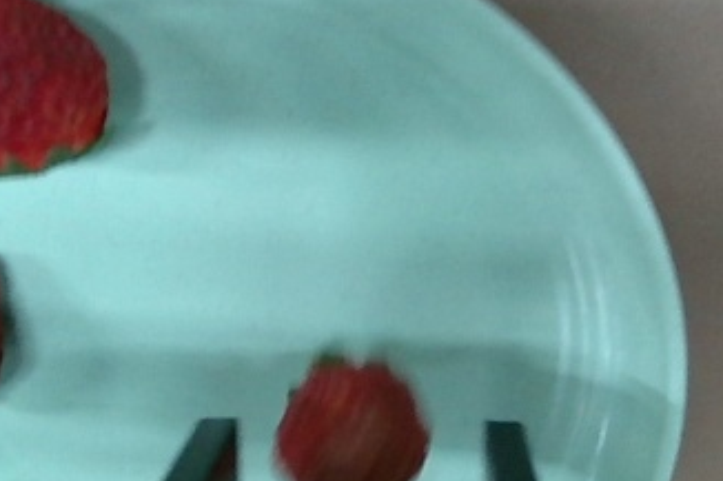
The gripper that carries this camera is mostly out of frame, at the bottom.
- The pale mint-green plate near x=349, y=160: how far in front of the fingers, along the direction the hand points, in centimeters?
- 1.9 centimetres
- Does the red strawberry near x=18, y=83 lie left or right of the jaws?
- Left
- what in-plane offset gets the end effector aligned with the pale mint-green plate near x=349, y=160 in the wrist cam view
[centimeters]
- Left 0.3 centimetres, then up 5.7 centimetres
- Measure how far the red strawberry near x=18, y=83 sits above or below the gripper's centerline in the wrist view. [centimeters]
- Up 7.4 centimetres
